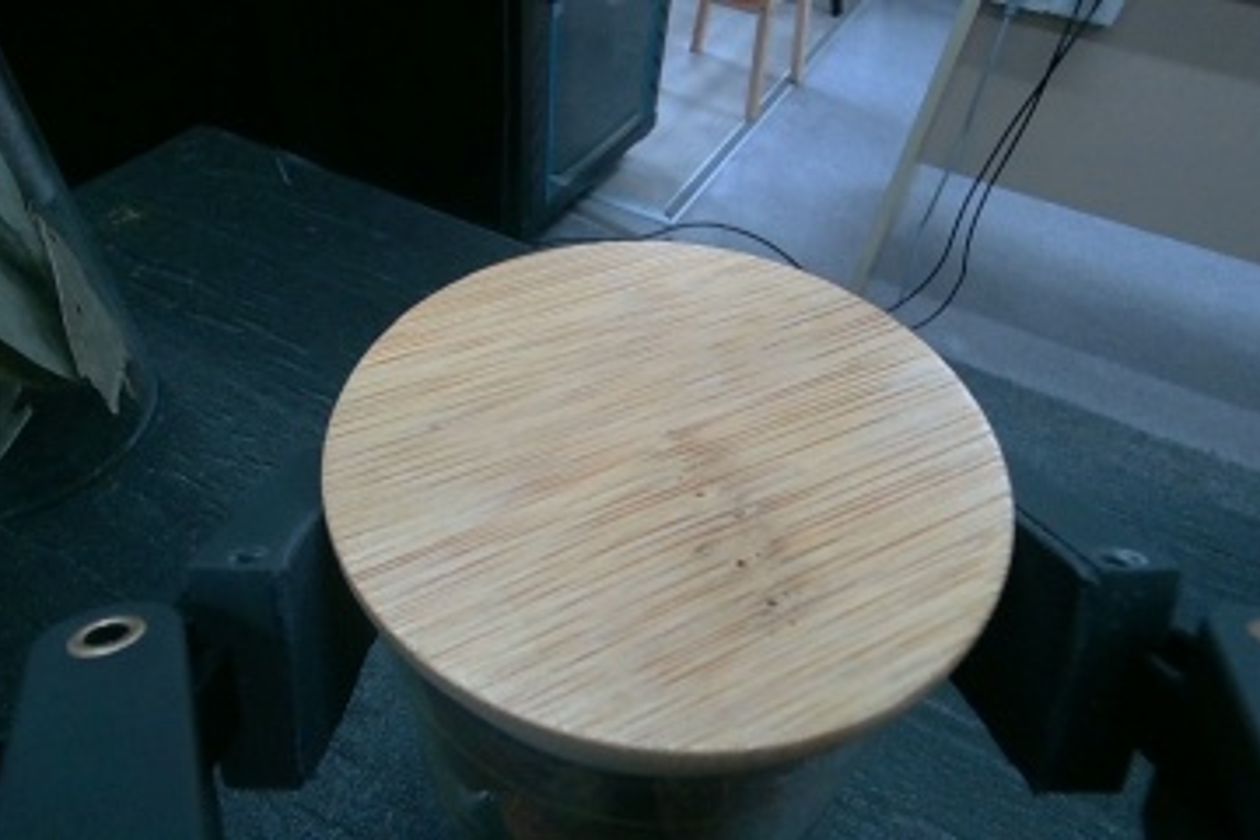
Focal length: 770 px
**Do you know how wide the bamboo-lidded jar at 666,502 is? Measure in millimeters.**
64 millimeters

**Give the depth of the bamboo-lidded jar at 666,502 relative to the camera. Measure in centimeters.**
It's 7.1 centimeters away.

